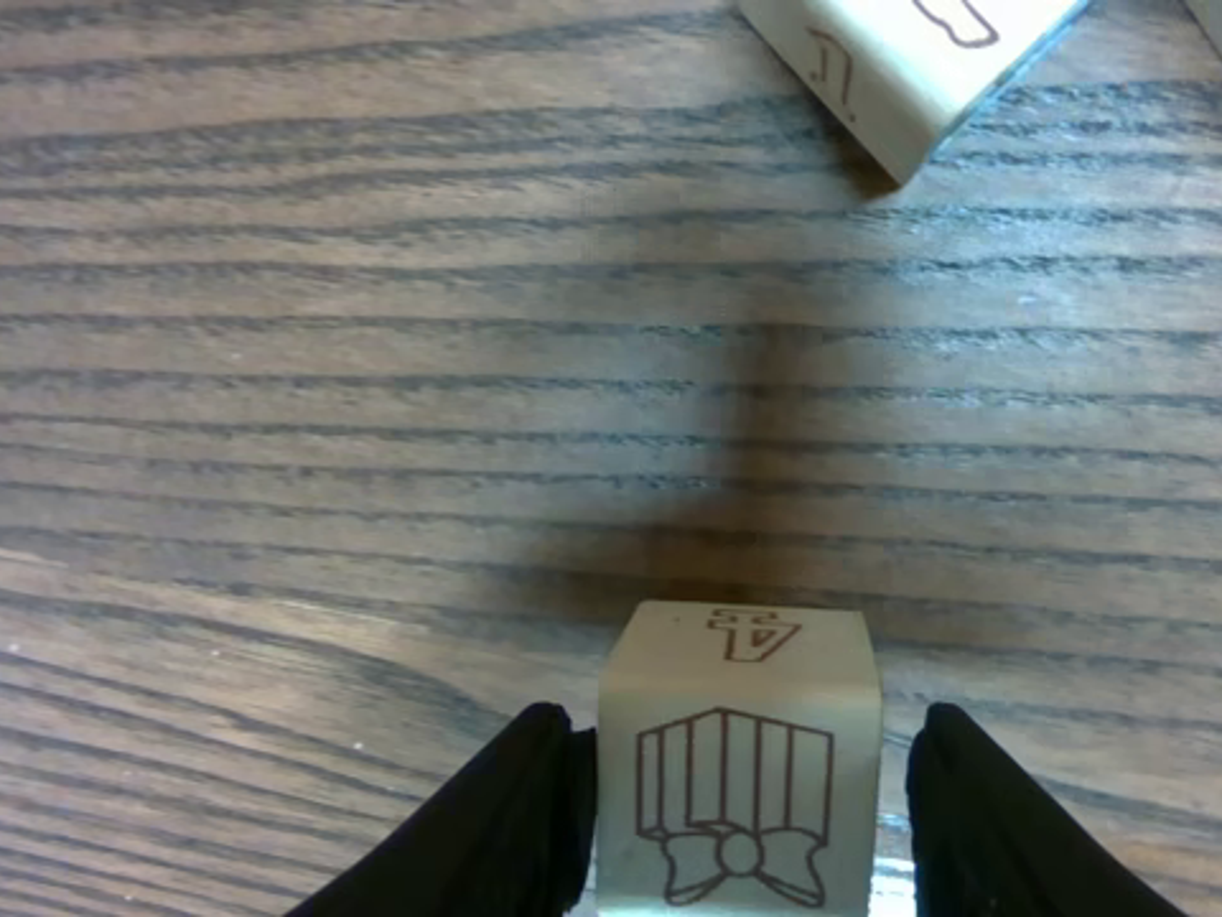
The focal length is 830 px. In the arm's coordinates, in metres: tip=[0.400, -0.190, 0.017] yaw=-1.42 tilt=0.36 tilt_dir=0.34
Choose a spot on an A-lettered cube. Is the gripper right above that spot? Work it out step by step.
A-lettered cube: at (739, 686)
Spot straight below the gripper: (714, 753)
Offset right in the picture ≈ 0.003 m
Offset up in the picture ≈ 0.011 m
Picture right, in the arm's axes = (cos(yaw), sin(yaw)) = (cos(-1.42), sin(-1.42)) = (0.150, -0.989)
Picture up, in the arm's axes = (-sin(yaw), cos(yaw)) = (0.989, 0.150)
Move = offset right × picture right + offset up × picture up = 0.003 × (0.150, -0.989) + 0.011 × (0.989, 0.150) = (0.011, -0.001) m
New position = tip + move = (0.400, -0.190) + (0.011, -0.001) = (0.411, -0.191) m
Length of the move = √(0.011² + (-0.001)²) = 0.011 m
Lined up (within 0.02 m)? 0.011 < 0.02, so yes
